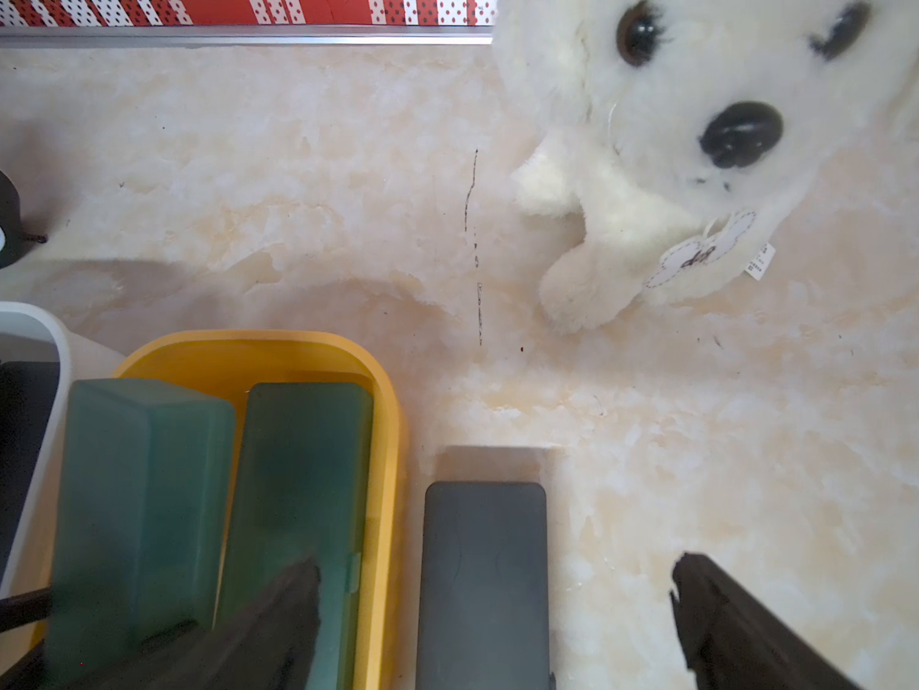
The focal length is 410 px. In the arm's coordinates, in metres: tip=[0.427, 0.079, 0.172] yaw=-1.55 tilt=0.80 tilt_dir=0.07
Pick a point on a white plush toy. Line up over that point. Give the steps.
White plush toy: at (725, 126)
Going straight down, the gripper lands at: (506, 548)
Error right in the image ~ 0.063 m
Error up in the image ~ 0.110 m
Image right, in the arm's axes = (cos(yaw), sin(yaw)) = (cos(-1.55), sin(-1.55)) = (0.021, -1.000)
Image up, in the arm's axes = (-sin(yaw), cos(yaw)) = (1.000, 0.021)
Move = error right * image right + error up * image up = 0.063 * (0.021, -1.000) + 0.110 * (1.000, 0.021) = (0.111, -0.061) m
Goal = tip + move = (0.427, 0.079) + (0.111, -0.061) = (0.538, 0.018) m
Distance to move = sqrt(0.111**2 + (-0.061)**2) = 0.127 m
Already lined up (within 0.02 m)? 0.127 >= 0.02, so no
